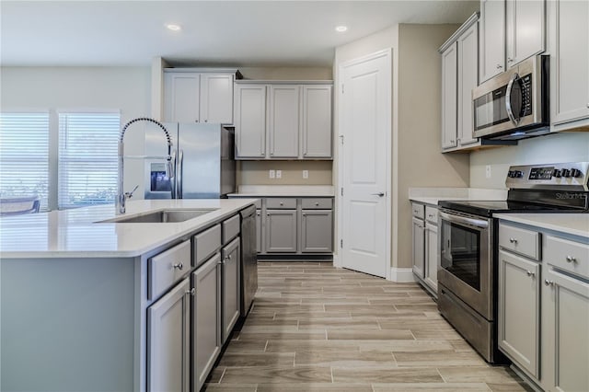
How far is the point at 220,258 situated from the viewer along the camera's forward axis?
75.0 inches

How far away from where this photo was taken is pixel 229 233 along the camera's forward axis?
2.12 meters

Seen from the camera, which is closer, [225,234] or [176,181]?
[225,234]

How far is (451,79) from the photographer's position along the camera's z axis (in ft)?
11.2

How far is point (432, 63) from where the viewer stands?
3709mm

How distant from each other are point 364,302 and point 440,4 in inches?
112

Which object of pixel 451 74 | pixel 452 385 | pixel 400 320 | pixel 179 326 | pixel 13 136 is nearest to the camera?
pixel 179 326

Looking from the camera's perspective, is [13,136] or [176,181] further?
[13,136]

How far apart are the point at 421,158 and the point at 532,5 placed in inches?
69.5

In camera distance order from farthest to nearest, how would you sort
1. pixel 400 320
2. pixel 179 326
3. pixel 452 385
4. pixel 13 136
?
pixel 13 136 → pixel 400 320 → pixel 452 385 → pixel 179 326

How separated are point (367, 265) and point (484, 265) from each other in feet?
6.67

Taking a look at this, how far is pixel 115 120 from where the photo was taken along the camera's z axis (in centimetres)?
532

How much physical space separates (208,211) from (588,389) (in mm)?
2040

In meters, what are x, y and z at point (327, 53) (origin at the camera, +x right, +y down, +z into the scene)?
(0.43, -1.89, 4.64)

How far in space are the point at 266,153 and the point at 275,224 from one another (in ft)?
3.41

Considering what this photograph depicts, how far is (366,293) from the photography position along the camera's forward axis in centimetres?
331

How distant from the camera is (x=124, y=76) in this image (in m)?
5.29

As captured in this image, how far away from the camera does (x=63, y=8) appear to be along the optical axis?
11.6 ft

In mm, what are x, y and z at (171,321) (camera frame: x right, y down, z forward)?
(-434, 444, 1233)

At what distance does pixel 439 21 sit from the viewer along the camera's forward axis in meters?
3.63

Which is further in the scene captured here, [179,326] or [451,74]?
[451,74]

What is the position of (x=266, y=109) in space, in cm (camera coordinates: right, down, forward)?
(-39, -121, 491)

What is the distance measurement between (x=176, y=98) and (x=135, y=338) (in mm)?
4389
